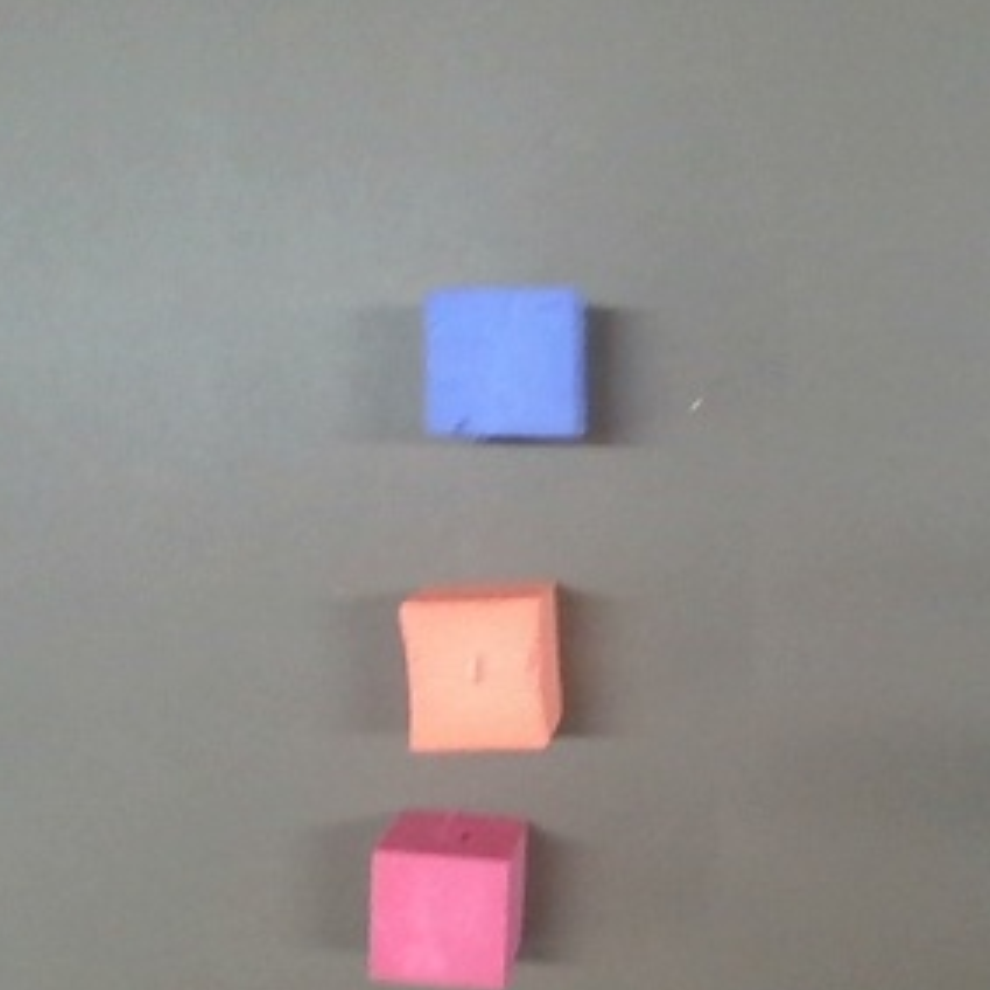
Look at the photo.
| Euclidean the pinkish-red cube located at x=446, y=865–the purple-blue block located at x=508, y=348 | 22.0 cm. |
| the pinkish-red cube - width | 6.5 cm. |
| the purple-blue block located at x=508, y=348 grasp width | 6.4 cm. |
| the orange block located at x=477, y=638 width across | 6.2 cm. |
